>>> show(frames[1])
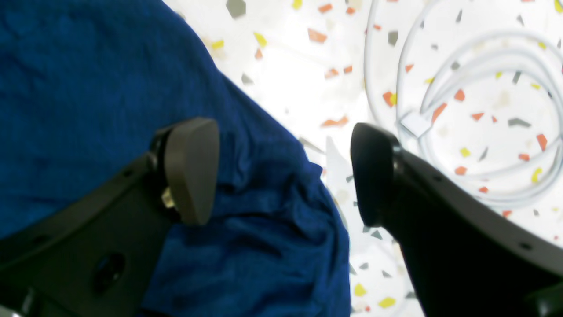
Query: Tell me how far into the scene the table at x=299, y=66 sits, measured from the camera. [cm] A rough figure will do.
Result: 17cm
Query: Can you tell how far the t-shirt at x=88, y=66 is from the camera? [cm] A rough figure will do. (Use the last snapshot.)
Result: 16cm
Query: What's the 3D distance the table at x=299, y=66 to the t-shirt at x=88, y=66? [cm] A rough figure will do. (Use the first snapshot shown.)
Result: 15cm
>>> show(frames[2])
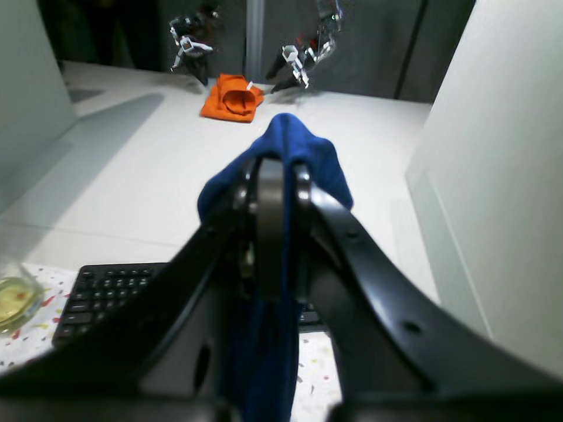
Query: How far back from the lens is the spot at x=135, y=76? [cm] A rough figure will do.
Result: 117cm
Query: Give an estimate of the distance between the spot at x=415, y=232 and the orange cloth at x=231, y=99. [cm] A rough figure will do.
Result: 68cm
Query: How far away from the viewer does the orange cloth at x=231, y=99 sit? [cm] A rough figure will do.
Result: 101cm
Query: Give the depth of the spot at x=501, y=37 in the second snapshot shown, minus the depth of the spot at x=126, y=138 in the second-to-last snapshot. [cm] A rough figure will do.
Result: 34cm
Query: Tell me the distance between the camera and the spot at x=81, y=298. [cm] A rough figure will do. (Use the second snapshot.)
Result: 50cm
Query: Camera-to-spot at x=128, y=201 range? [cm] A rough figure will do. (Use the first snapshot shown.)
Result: 7cm
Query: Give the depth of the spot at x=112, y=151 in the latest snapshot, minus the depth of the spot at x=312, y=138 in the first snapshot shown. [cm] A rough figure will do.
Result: 64cm
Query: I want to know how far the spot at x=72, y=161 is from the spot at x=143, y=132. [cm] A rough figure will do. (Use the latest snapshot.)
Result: 20cm
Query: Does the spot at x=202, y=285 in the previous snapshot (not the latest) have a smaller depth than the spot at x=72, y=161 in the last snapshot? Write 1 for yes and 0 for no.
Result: 1
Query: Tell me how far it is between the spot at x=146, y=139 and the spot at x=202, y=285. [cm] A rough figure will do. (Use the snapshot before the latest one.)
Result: 12cm
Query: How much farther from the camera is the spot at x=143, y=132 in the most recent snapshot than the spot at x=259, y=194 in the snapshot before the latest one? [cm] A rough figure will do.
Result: 71cm
